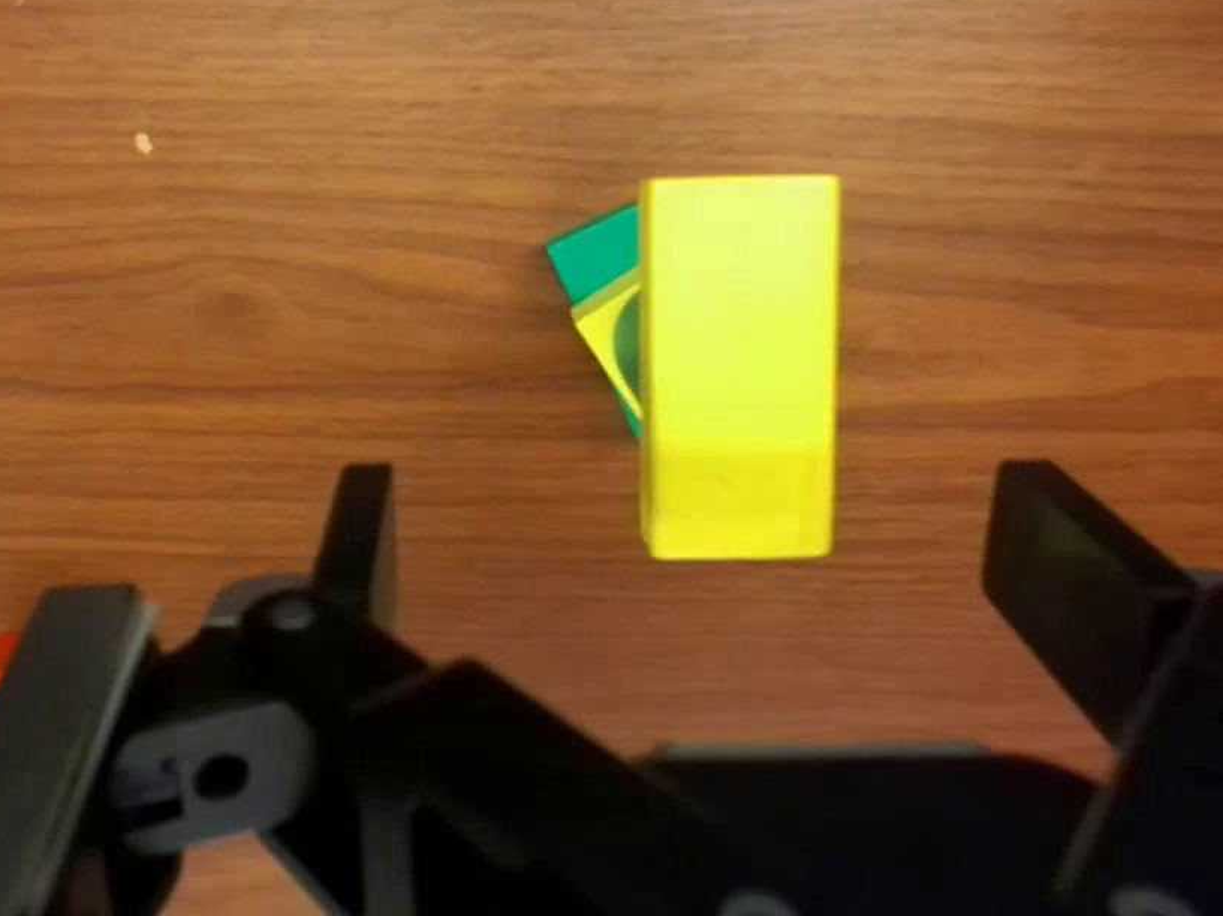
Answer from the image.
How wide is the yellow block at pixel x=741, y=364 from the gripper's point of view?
Edge to edge, the yellow block at pixel x=741, y=364 spans 3cm.
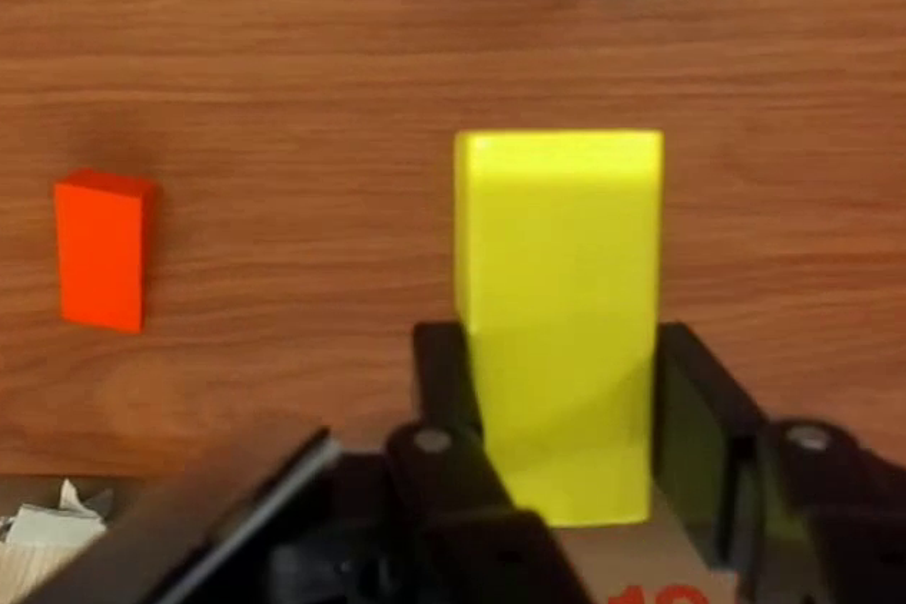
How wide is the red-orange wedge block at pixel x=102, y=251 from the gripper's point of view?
Edge to edge, the red-orange wedge block at pixel x=102, y=251 spans 3cm.
